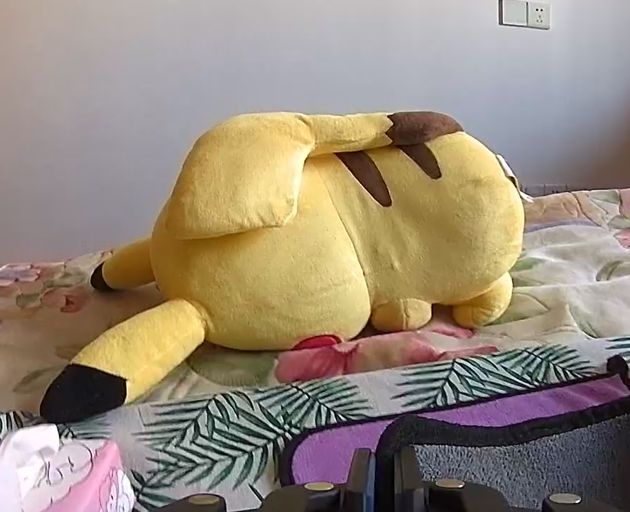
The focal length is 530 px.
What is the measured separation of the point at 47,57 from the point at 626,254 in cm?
149.3

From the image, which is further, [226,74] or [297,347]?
[226,74]

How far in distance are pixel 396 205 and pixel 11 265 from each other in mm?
621

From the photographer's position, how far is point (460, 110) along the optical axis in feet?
4.89

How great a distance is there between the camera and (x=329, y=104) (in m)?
1.46

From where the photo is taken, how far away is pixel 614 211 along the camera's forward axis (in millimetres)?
790

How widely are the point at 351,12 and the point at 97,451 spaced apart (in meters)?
1.37

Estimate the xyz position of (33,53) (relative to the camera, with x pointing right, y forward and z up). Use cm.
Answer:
(-82.3, 129.5, 60.7)

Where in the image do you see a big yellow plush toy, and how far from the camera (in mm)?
(327, 243), 486 mm

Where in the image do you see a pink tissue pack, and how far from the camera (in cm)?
(50, 498), 22.9 cm

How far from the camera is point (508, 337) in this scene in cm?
50.2

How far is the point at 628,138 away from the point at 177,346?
168.7 cm

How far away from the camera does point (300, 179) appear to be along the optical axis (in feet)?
1.60

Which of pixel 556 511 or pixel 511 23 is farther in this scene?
pixel 511 23

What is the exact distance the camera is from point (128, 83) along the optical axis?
136.9 cm

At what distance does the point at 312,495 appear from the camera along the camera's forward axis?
94mm

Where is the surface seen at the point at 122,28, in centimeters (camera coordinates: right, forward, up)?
(-54.6, 131.2, 64.5)

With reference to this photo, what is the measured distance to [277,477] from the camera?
0.32m

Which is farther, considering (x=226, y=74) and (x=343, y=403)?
(x=226, y=74)
